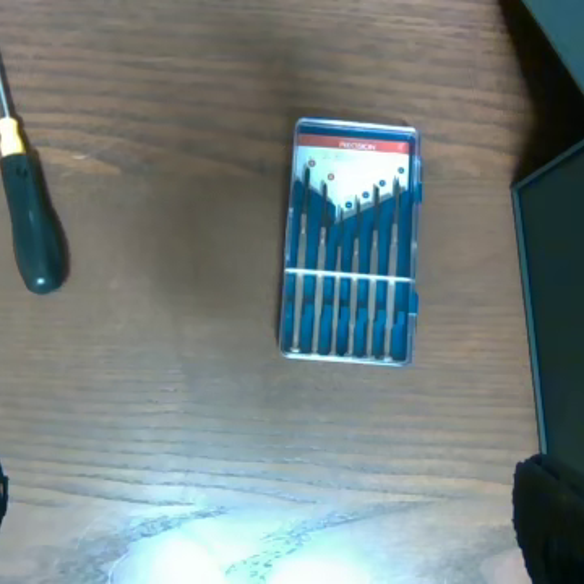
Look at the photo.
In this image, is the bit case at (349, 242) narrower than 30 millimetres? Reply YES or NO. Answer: NO
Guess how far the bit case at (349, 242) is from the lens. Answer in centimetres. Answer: roughly 28.9 centimetres
